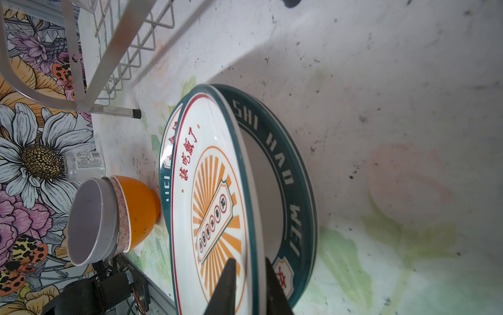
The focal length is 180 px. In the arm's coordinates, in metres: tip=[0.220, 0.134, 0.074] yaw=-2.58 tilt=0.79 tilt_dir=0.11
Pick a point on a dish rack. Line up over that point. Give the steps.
Dish rack: at (124, 36)
Where the gripper would land: (277, 241)
Gap right in the picture ≈ -0.099 m
Gap up in the picture ≈ 0.132 m
Picture right, in the arm's axes = (cos(yaw), sin(yaw)) = (cos(-2.58), sin(-2.58)) = (-0.846, -0.533)
Picture up, in the arm's axes = (-sin(yaw), cos(yaw)) = (0.533, -0.846)
Move = gap right × picture right + gap up × picture up = -0.099 × (-0.846, -0.533) + 0.132 × (0.533, -0.846) = (0.154, -0.059) m
Goal = tip + move = (0.220, 0.134) + (0.154, -0.059) = (0.374, 0.075) m
Length of the move = √(0.154² + (-0.059)²) = 0.165 m
Lined up already (within 0.02 m)? 0.165 ≥ 0.02, so no
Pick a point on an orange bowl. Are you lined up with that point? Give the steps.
Orange bowl: at (140, 197)
Where the gripper would land: (277, 241)
Gap right in the picture ≈ -0.241 m
Gap up in the picture ≈ -0.020 m (as if seen from straight overhead; perspective puts the point's pixel above the landing spot)
Picture right, in the arm's axes = (cos(yaw), sin(yaw)) = (cos(-2.58), sin(-2.58)) = (-0.846, -0.533)
Picture up, in the arm's axes = (-sin(yaw), cos(yaw)) = (0.533, -0.846)
Move = gap right × picture right + gap up × picture up = -0.241 × (-0.846, -0.533) + (-0.020) × (0.533, -0.846) = (0.193, 0.145) m
Goal = tip + move = (0.220, 0.134) + (0.193, 0.145) = (0.413, 0.279) m
Length of the move = √(0.193² + 0.145²) = 0.241 m
Lined up (within 0.02 m)? 0.241 ≥ 0.02, so no
